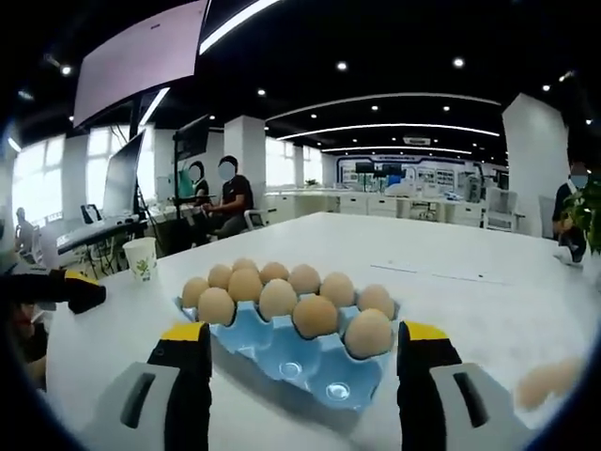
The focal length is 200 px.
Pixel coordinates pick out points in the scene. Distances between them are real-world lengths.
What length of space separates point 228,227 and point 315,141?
487.6 cm

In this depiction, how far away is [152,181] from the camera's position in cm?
327.9

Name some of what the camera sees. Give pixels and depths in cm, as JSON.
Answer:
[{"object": "paper cup", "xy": [141, 258], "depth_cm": 26.0}, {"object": "tray", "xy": [300, 352], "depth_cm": 14.3}]

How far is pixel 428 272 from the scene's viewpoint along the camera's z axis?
0.32 meters

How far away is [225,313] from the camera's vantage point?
0.17 m

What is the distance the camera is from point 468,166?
432.2cm

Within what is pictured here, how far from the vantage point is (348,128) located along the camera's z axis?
478.7 centimetres

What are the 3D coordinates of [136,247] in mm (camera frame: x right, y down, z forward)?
(-289, 25, 252)

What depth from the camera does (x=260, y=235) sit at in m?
0.65

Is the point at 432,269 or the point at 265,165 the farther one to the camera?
the point at 265,165

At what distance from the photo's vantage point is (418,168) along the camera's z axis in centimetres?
515.3

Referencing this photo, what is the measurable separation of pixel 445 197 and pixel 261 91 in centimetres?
345.1

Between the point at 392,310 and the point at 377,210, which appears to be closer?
the point at 392,310

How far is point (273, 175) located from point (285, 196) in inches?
107.58

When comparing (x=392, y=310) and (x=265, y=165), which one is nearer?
(x=392, y=310)

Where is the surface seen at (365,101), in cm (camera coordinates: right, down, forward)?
(137.9, -291.9, 355.0)

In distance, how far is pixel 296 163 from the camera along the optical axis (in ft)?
18.95

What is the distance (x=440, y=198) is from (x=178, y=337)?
10.345ft
